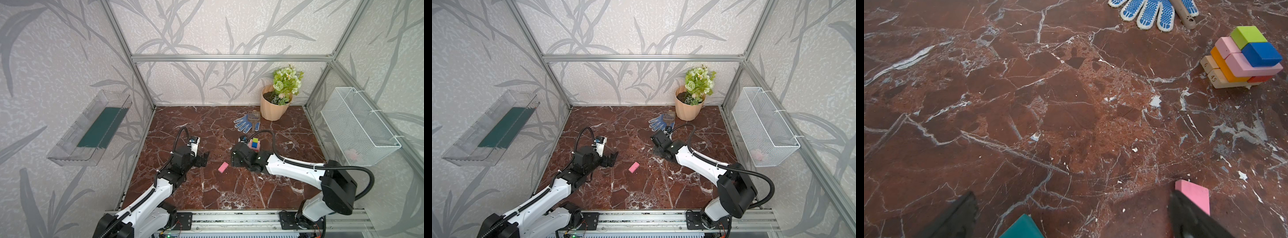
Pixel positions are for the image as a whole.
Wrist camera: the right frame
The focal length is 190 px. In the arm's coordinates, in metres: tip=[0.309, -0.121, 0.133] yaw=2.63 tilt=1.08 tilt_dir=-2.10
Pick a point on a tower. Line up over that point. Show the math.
Tower: at (1244, 65)
Going straight down, the gripper lands at: (1064, 221)
Error right in the image ≈ 0.240 m
Error up in the image ≈ 0.161 m
Image right, in the arm's axes = (cos(yaw), sin(yaw)) = (cos(2.63), sin(2.63)) = (-0.872, 0.490)
Image up, in the arm's axes = (-sin(yaw), cos(yaw)) = (-0.490, -0.872)
Move = error right × image right + error up × image up = 0.240 × (-0.872, 0.490) + 0.161 × (-0.490, -0.872) = (-0.288, -0.023) m
New position = tip + move = (0.309, -0.121) + (-0.288, -0.023) = (0.021, -0.144) m
Length of the move = √((-0.288)² + (-0.023)²) = 0.289 m
Lined up already (within 0.02 m)? 0.289 ≥ 0.02, so no
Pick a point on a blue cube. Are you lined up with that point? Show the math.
Blue cube: at (1261, 54)
Going straight down, the gripper lands at: (1064, 221)
Error right in the image ≈ 0.252 m
Error up in the image ≈ 0.166 m
Image right, in the arm's axes = (cos(yaw), sin(yaw)) = (cos(2.63), sin(2.63)) = (-0.872, 0.490)
Image up, in the arm's axes = (-sin(yaw), cos(yaw)) = (-0.490, -0.872)
Move = error right × image right + error up × image up = 0.252 × (-0.872, 0.490) + 0.166 × (-0.490, -0.872) = (-0.301, -0.021) m
New position = tip + move = (0.309, -0.121) + (-0.301, -0.021) = (0.008, -0.142) m
Length of the move = √((-0.301)² + (-0.021)²) = 0.302 m
Lined up (within 0.02 m)? 0.302 ≥ 0.02, so no
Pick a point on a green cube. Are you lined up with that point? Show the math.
Green cube: at (1246, 36)
Going straight down, the gripper lands at: (1064, 221)
Error right in the image ≈ 0.250 m
Error up in the image ≈ 0.199 m
Image right, in the arm's axes = (cos(yaw), sin(yaw)) = (cos(2.63), sin(2.63)) = (-0.872, 0.490)
Image up, in the arm's axes = (-sin(yaw), cos(yaw)) = (-0.490, -0.872)
Move = error right × image right + error up × image up = 0.250 × (-0.872, 0.490) + 0.199 × (-0.490, -0.872) = (-0.316, -0.051) m
New position = tip + move = (0.309, -0.121) + (-0.316, -0.051) = (-0.007, -0.172) m
Length of the move = √((-0.316)² + (-0.051)²) = 0.320 m
Lined up (within 0.02 m)? 0.320 ≥ 0.02, so no
